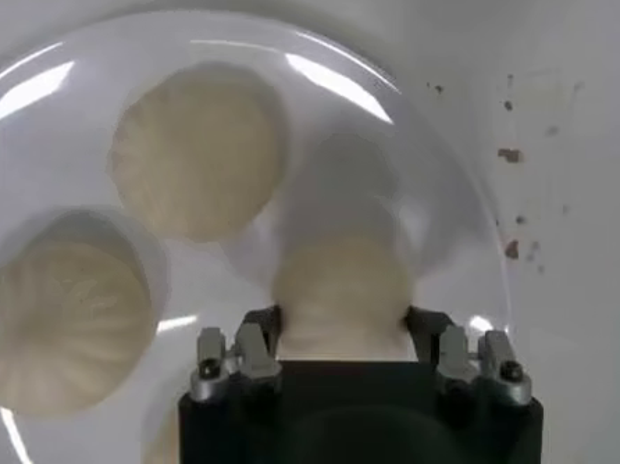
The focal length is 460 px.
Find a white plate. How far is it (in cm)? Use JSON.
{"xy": [4, 168], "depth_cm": 22.3}
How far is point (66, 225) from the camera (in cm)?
23.2
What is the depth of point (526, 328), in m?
0.271
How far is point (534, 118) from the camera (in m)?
0.275
